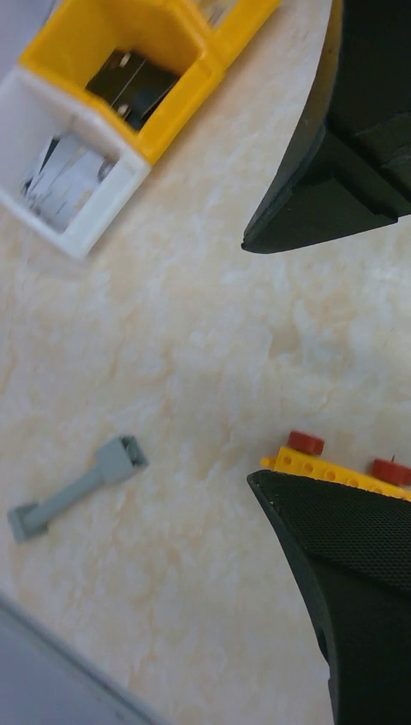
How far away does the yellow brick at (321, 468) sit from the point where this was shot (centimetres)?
26.7 cm
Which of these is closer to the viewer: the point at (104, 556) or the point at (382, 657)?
the point at (382, 657)
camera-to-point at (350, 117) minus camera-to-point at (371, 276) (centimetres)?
-24.1 cm
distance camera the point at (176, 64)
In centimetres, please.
38.3 cm
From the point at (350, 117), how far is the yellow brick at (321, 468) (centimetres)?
24.3 cm
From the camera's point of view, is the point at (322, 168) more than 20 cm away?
no
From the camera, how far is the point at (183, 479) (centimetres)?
32.5 cm
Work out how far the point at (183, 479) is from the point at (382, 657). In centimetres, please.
28.2 cm
